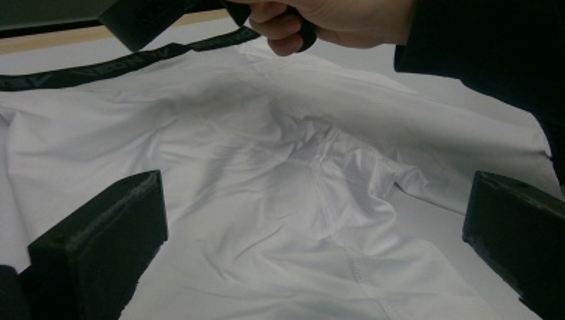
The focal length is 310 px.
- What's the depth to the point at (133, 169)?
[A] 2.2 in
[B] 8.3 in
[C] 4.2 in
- B
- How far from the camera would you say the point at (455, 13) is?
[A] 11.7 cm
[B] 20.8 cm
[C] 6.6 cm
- B
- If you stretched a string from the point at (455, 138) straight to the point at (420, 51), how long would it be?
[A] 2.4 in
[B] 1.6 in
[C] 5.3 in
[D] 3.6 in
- C
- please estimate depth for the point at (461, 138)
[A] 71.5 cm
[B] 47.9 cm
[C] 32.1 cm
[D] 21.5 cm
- C
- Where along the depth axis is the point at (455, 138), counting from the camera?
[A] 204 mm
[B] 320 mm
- B
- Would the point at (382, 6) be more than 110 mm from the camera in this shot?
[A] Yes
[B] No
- A
